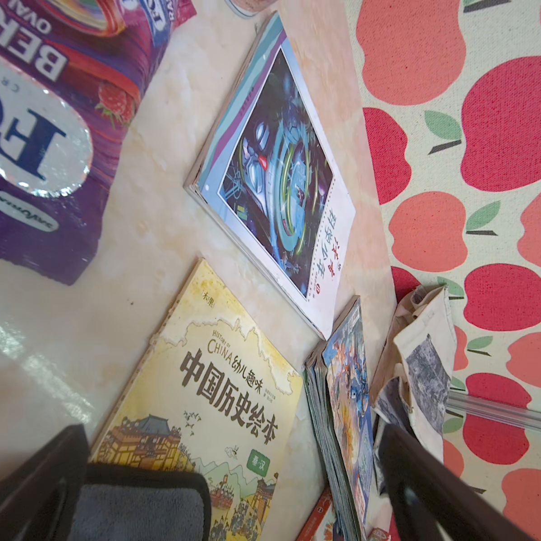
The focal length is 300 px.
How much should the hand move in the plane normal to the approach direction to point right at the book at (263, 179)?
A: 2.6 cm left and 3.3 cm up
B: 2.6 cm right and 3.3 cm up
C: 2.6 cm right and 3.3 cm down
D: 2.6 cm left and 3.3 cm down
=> B
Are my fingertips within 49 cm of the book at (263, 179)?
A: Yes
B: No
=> A
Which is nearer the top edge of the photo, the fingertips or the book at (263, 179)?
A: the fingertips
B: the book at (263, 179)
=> B
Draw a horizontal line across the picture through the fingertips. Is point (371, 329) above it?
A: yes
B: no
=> A
